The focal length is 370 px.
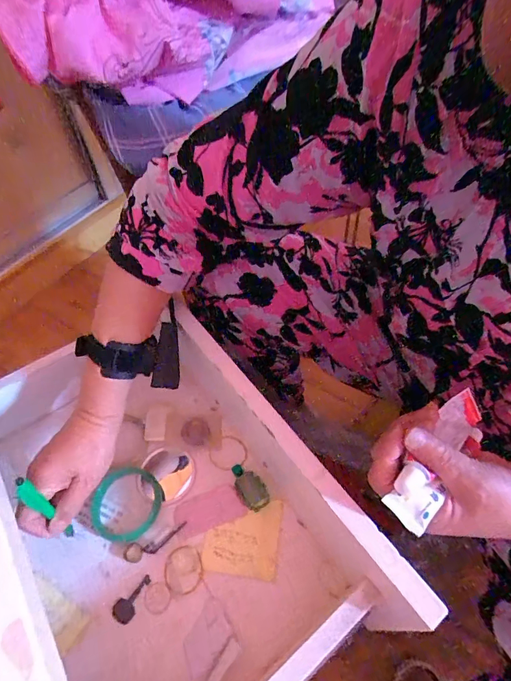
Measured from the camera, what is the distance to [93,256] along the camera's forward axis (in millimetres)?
1192

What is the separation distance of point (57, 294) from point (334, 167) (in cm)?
106.7

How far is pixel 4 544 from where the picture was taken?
0.251 meters

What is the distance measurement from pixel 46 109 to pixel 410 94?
0.920 m

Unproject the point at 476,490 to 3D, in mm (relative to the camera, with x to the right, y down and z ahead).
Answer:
(140, 95, 236)

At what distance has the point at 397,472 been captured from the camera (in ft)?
0.833

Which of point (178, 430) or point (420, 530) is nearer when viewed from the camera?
point (420, 530)

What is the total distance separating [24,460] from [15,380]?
0.351 feet

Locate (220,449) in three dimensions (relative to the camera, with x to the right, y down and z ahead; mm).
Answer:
(-42, 131, 448)

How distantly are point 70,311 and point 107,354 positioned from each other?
90.7 centimetres

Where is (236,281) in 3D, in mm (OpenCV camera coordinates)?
(-22, -68, 425)

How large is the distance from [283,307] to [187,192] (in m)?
0.179

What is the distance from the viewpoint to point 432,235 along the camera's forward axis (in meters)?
0.296

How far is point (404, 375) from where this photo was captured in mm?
486

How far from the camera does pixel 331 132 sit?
9.79 inches

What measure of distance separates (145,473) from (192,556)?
103 mm

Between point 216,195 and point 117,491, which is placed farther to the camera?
point 117,491

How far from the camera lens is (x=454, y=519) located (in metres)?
0.249

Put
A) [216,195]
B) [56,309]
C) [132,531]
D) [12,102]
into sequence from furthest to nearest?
[56,309] → [12,102] → [132,531] → [216,195]

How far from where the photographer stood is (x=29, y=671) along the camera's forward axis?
0.212 meters

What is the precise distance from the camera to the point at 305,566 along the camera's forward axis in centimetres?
36.9

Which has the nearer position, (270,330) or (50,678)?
(50,678)

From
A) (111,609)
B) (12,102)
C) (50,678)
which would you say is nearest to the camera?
(50,678)
